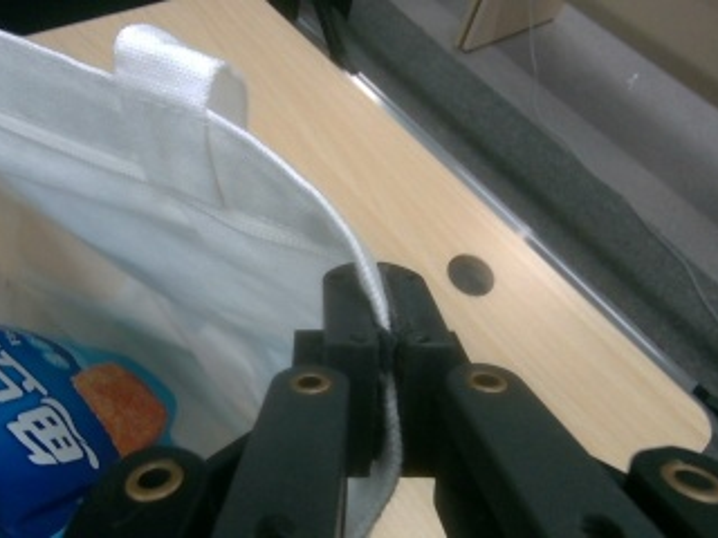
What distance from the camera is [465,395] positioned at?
6.9 cm

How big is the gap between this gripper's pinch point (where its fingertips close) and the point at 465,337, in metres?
0.378

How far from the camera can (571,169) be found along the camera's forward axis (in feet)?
5.983

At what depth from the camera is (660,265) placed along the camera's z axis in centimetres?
166.4

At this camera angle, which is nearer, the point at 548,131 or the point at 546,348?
the point at 546,348

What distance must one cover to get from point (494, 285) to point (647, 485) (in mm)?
467

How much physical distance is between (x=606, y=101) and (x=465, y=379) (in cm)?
233.9

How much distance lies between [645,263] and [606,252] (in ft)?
0.429

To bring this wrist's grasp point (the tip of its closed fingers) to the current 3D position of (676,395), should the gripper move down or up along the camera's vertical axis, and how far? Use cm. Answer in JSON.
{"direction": "down", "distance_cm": 11.6}

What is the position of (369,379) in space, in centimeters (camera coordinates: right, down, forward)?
(0.2, 1.8, 8.0)

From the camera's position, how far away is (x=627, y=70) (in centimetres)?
222.1

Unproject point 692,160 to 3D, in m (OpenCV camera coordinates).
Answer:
(1.284, -0.421, 1.977)

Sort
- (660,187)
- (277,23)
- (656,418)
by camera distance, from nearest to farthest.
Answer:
(656,418) → (277,23) → (660,187)

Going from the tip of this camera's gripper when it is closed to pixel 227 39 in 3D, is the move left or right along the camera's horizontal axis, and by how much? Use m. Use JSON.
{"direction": "left", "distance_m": 0.174}

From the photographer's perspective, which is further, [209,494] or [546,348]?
[546,348]

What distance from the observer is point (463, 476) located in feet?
0.228

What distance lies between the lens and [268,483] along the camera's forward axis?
52mm

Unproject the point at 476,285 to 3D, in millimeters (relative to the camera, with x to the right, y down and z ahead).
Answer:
(119, 17, 508)

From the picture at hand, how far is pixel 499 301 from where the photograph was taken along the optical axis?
50.3 cm

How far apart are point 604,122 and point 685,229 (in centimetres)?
52.6

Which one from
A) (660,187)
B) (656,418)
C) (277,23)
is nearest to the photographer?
(656,418)

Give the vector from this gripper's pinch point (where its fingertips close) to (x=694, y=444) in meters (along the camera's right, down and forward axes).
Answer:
(0.305, 0.155, 0.354)

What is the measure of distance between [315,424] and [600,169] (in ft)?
6.655

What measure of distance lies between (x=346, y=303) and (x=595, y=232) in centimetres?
178.4

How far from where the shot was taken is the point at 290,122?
22.65 inches

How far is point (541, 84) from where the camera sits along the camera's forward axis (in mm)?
2052

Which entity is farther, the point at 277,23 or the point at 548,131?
the point at 548,131
